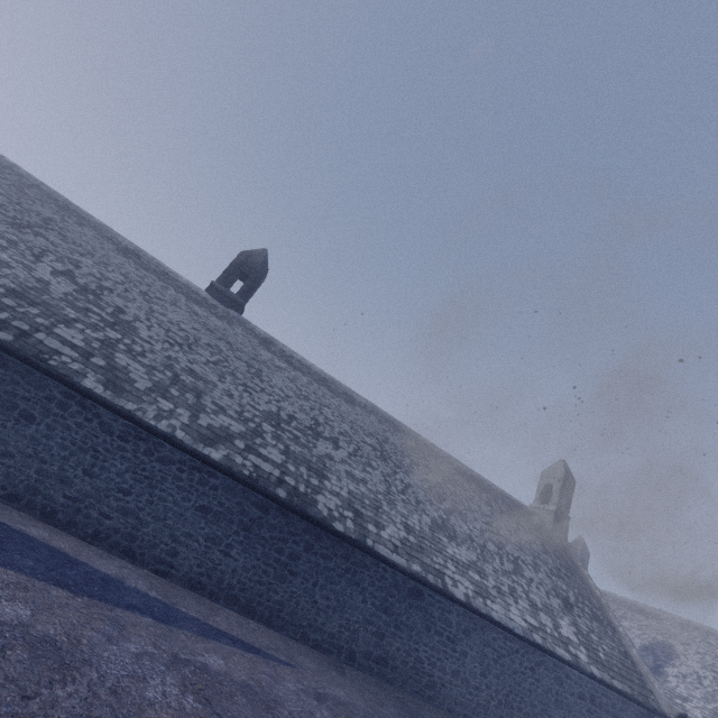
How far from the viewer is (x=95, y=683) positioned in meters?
4.54

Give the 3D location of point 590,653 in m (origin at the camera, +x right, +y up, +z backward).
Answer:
(8.97, -11.40, -13.90)

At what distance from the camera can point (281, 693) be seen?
6.70m

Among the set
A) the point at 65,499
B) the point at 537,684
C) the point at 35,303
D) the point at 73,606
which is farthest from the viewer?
the point at 537,684

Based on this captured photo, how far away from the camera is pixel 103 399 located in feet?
29.8

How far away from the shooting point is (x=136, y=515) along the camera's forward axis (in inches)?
353

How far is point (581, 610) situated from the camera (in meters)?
16.0

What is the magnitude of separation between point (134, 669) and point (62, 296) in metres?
10.4

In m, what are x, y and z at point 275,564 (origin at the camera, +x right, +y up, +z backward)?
(-2.31, -5.69, -9.92)

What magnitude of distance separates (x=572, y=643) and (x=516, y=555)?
334 centimetres

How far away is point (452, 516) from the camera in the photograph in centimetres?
1533

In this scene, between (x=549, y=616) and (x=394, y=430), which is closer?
(x=549, y=616)

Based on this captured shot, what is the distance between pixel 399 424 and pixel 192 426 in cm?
1176

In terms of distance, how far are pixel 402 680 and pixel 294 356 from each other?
13.0 m

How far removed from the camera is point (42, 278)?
11.0m

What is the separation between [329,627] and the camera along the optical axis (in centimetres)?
1009

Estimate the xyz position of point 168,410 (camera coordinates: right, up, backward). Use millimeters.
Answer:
(-5384, -1445, -10164)

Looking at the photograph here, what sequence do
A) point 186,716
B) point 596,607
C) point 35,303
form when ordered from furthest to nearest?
1. point 596,607
2. point 35,303
3. point 186,716

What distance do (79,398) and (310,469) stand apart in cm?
672

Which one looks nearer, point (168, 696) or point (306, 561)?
point (168, 696)

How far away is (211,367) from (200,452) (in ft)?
14.1

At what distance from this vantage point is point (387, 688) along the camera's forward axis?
10.0 m

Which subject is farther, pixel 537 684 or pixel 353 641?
pixel 537 684
